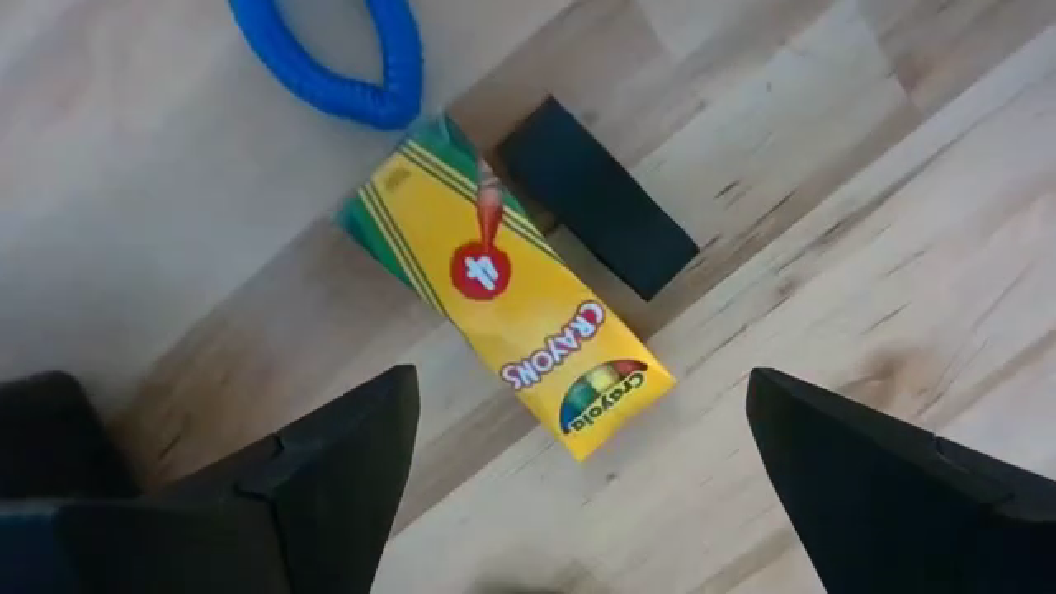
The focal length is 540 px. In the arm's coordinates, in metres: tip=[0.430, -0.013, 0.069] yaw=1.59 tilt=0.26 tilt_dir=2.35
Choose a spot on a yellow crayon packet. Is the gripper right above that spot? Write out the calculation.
Yellow crayon packet: pixel (512, 306)
Spot straight below the gripper: (547, 353)
Error right in the image ≈ -0.009 m
Error up in the image ≈ 0.013 m
Image right, in the arm's axes = (cos(yaw), sin(yaw)) = (cos(1.59), sin(1.59)) = (-0.019, 1.000)
Image up, in the arm's axes = (-sin(yaw), cos(yaw)) = (-1.000, -0.019)
Move = error right × image right + error up × image up = -0.009 × (-0.019, 1.000) + 0.013 × (-1.000, -0.019) = (-0.013, -0.009) m
Target = tip + move = (0.430, -0.013) + (-0.013, -0.009) = (0.417, -0.022) m
Distance to move = √((-0.013)² + (-0.009)²) = 0.016 m
Lined up (within 0.02 m)? 0.016 < 0.02, so yes
